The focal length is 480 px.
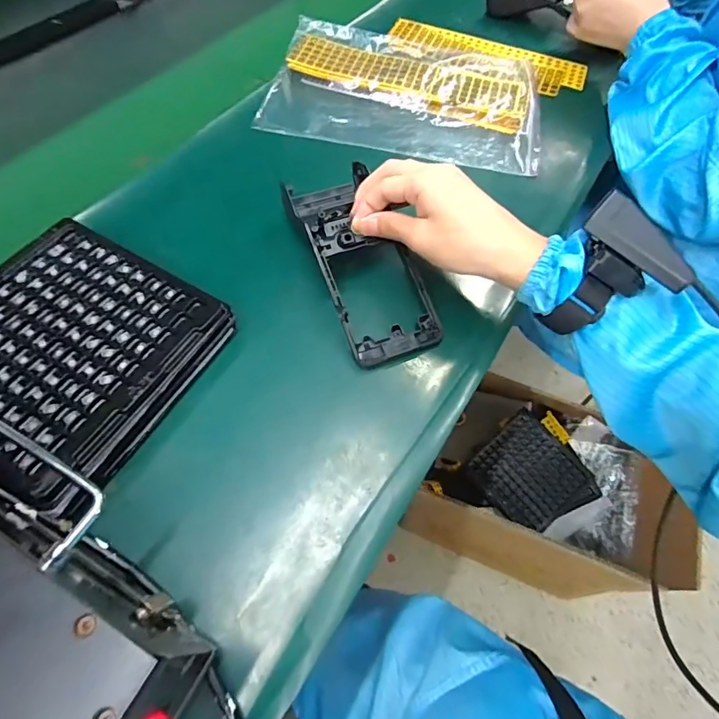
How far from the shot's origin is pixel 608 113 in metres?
0.516

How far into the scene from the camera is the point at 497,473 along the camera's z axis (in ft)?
2.813

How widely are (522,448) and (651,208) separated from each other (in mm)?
485

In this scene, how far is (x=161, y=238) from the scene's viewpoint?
1.287 feet

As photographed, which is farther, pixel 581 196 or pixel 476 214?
pixel 581 196

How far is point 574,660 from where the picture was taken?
0.925 m

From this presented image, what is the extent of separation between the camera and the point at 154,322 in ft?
1.109

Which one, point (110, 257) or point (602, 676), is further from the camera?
point (602, 676)

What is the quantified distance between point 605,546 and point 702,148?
63.1 centimetres

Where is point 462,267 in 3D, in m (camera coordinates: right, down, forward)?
(0.072, -0.066, 0.332)

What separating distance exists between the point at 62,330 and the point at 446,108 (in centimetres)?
41.8

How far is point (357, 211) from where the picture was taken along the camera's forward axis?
0.366 m

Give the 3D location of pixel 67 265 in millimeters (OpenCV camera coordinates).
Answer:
(-217, -71, 355)

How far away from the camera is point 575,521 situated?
83.8cm

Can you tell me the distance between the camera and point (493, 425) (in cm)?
91.7

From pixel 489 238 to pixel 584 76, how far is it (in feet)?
1.265

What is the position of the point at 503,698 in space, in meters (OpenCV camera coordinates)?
(0.115, 0.268, 0.407)

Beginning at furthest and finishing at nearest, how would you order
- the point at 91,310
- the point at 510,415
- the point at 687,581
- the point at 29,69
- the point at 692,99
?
the point at 510,415 → the point at 687,581 → the point at 29,69 → the point at 692,99 → the point at 91,310

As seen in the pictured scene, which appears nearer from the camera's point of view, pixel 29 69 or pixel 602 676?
pixel 29 69

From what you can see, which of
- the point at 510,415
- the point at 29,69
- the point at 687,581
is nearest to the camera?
the point at 29,69

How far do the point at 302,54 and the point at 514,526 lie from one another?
680 millimetres

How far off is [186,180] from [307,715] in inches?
21.31

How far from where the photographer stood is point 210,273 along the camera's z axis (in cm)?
38.3
